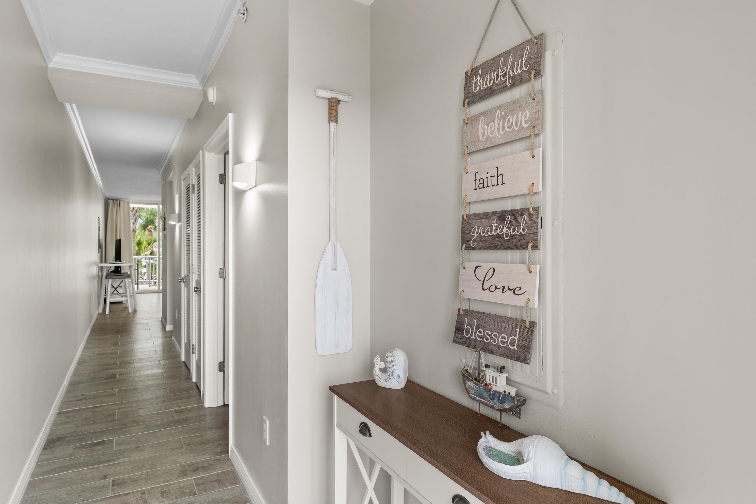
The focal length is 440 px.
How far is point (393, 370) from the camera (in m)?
1.571
